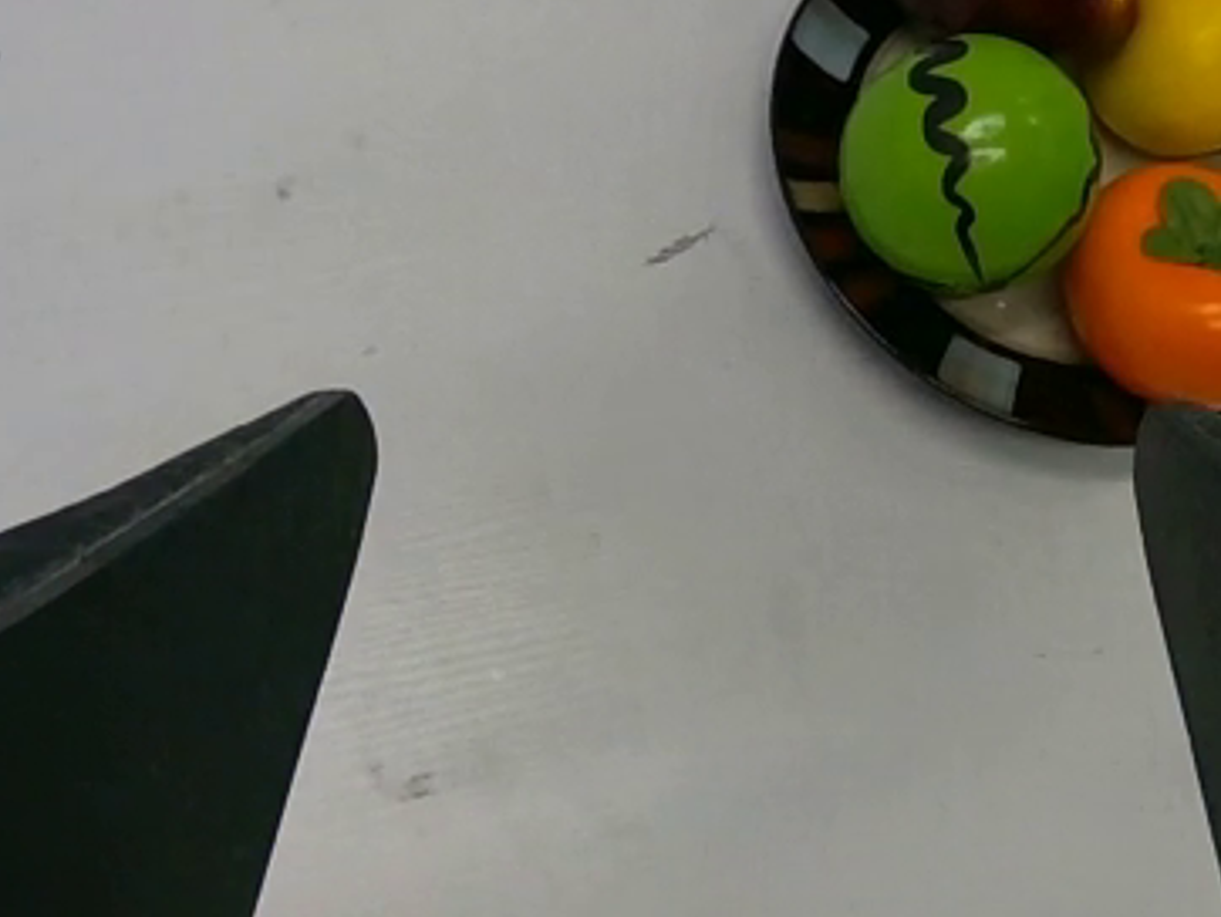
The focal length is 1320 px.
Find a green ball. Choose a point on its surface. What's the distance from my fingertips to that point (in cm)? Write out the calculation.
Where the fingertips would meet: pixel (752, 420), depth ≈ 14.9 cm
Green ball: pixel (966, 156), depth ≈ 38.6 cm
Forward = object depth − fingertip depth = 38.6 − 14.9 = 23.7 cm
Right of the fingertips ≈ 5.4 cm
Down from the fingertips ≈ -5.0 cm
Straight-line distance = √(forward² + right² + down²) = √(23.7² + 5.4² + (-5.0)²) = 24.8 cm
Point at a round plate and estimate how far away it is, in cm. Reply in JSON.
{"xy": [902, 321], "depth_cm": 42.4}
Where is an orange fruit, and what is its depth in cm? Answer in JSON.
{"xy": [1195, 284], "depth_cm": 40.0}
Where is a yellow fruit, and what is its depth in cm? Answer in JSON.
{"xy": [1202, 52], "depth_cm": 44.6}
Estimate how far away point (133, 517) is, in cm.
10.3
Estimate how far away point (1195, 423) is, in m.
0.132
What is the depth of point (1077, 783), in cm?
40.0
